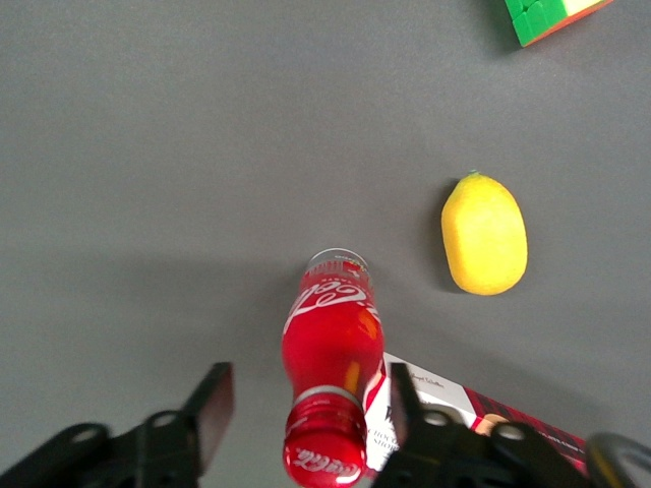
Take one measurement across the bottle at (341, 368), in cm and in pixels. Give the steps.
Physical size ≈ 4.2 cm
Edge pixels: (285, 368), (378, 368)
Size in pixels = 378 - 285 = 93 px
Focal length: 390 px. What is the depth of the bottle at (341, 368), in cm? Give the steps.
Distance from the camera = focal length × physical size / size in pixels = 390 × 4.2 / 93 = 17.6 cm
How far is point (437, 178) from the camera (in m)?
0.285
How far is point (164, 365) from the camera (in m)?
0.317
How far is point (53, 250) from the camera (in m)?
0.299
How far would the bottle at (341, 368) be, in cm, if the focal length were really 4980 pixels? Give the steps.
Distance from the camera = focal length × physical size / size in pixels = 4980 × 4.2 / 93 = 224.9 cm
